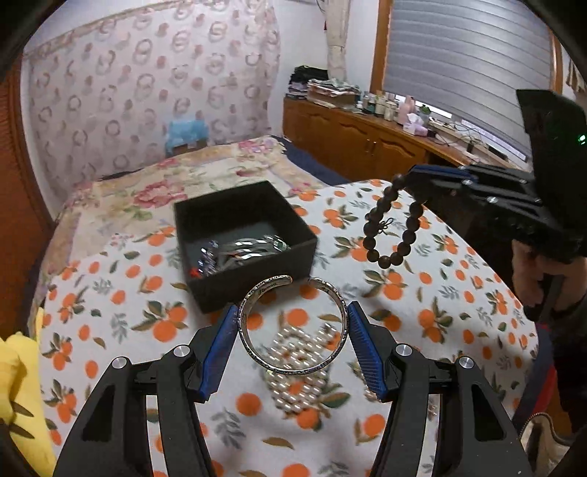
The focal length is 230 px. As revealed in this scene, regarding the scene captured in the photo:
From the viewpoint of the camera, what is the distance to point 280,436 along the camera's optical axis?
0.135 m

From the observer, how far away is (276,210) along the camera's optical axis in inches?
11.27

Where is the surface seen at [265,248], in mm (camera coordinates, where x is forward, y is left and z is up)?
(275, 33, 1)

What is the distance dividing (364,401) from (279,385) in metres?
0.078

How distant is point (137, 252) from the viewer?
0.836ft

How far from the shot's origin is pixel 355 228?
32.4cm

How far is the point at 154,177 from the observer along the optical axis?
0.997m

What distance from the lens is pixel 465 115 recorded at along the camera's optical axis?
1024mm

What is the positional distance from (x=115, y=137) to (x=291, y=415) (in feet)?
6.931

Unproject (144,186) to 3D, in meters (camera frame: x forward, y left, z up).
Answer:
(0.944, 0.761, 0.327)

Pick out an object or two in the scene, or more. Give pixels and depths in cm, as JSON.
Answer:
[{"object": "orange-print cloth", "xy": [458, 300], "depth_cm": 24.1}]

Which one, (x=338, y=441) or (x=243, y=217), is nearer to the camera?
(x=338, y=441)

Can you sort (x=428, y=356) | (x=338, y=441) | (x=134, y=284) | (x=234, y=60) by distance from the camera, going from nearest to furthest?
(x=338, y=441)
(x=428, y=356)
(x=134, y=284)
(x=234, y=60)

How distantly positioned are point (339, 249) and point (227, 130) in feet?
6.525

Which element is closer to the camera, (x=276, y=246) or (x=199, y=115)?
(x=276, y=246)

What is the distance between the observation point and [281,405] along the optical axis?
0.153 m

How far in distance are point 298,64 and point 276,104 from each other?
51.2cm

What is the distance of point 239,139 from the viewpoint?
191.3 centimetres
